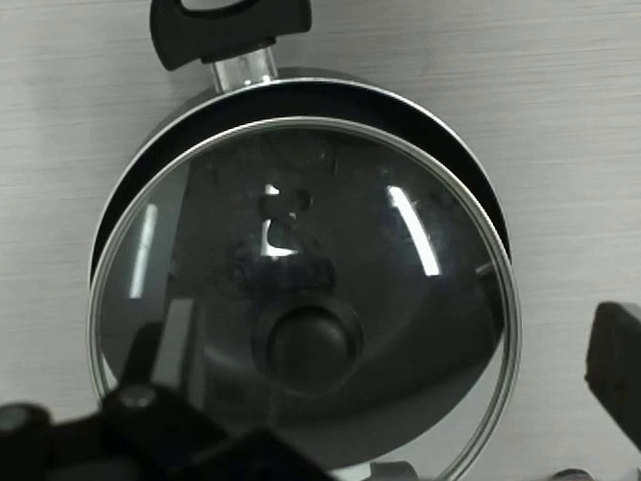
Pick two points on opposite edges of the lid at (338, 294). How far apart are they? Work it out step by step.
Physical size ≈ 24.3 cm
Edges: (118, 221), (516, 353)
Size in the image = √((516 - 118)² + (353 - 221)²) = 419 px
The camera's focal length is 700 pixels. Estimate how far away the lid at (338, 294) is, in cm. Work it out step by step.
Depth = focal length × physical size / size in the image = 700 × 24.3 / 419 = 40.6 cm
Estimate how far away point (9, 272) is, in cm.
50.7
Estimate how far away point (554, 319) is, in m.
0.533
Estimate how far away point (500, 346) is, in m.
0.418
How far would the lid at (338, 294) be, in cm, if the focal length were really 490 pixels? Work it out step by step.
Depth = focal length × physical size / size in the image = 490 × 24.3 / 419 = 28.4 cm
